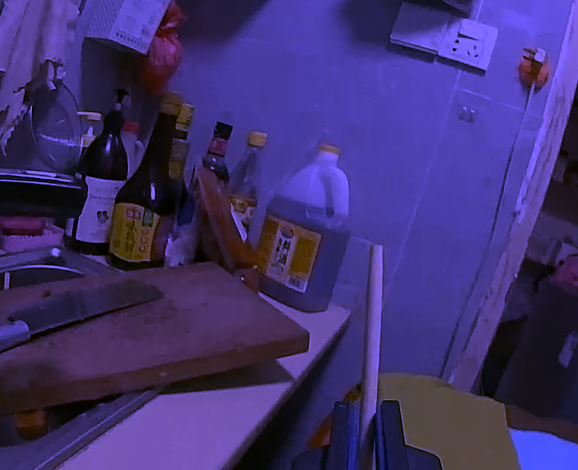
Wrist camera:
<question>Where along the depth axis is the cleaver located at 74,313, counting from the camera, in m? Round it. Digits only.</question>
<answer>0.40</answer>
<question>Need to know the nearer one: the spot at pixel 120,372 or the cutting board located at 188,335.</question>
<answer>spot at pixel 120,372</answer>
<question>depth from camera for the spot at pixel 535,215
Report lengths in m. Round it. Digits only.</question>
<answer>0.65</answer>
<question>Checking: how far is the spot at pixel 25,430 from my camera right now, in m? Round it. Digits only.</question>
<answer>0.25</answer>
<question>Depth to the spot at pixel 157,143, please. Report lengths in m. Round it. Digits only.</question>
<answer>0.61</answer>
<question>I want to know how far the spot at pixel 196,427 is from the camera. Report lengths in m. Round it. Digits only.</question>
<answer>0.31</answer>
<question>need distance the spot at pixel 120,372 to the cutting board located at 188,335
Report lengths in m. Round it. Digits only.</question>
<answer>0.08</answer>
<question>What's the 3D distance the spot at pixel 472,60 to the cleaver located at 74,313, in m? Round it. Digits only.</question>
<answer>0.67</answer>
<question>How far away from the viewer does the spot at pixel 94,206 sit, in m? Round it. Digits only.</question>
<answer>0.62</answer>
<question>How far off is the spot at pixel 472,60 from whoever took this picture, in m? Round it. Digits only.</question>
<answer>0.64</answer>
